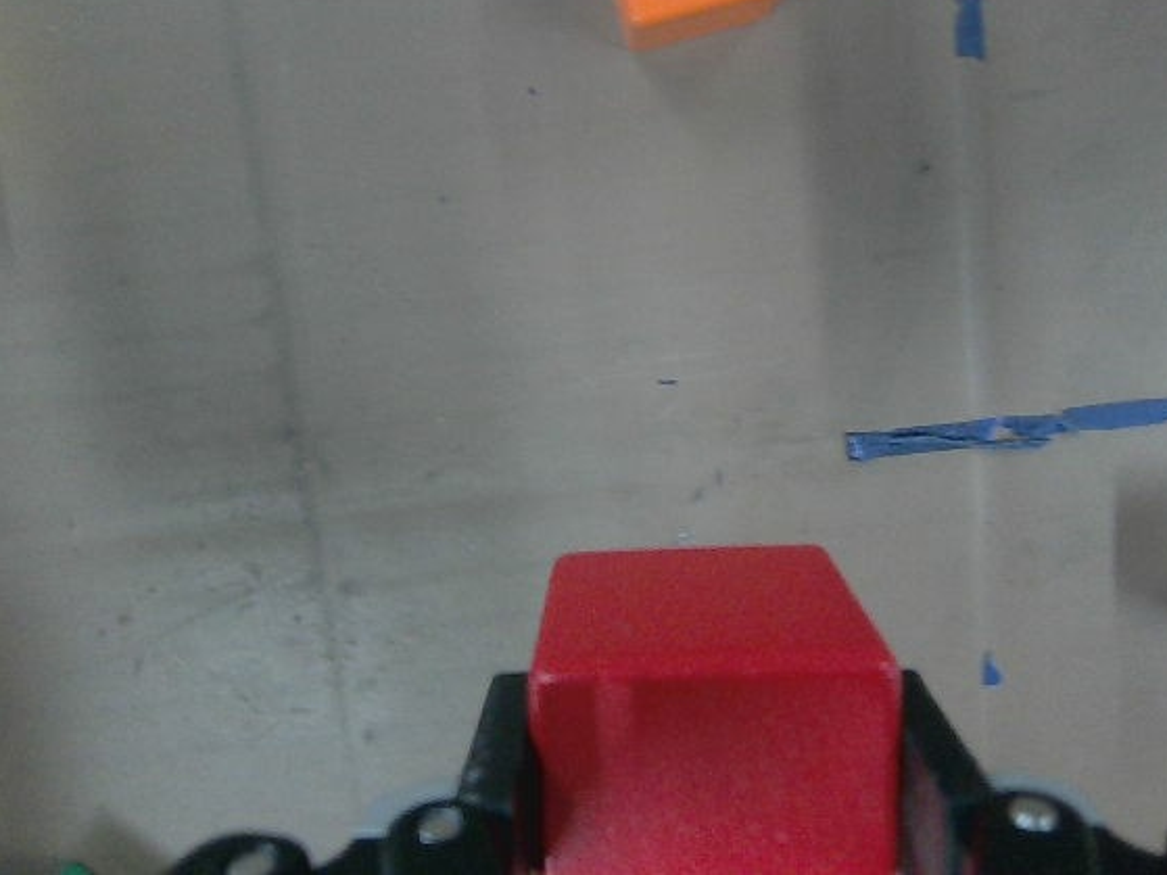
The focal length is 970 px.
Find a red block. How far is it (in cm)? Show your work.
Location: (719, 686)
Edge pixels: (531, 711), (898, 711)
Size in the image = 898 − 531 = 367 px
Physical size ≈ 4.9 cm
Depth = focal length × physical size ÷ size in the image = 970 × 4.9 ÷ 367 = 13.0 cm
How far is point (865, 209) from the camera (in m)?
0.353
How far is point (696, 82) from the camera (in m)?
0.344
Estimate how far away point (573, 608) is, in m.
0.148
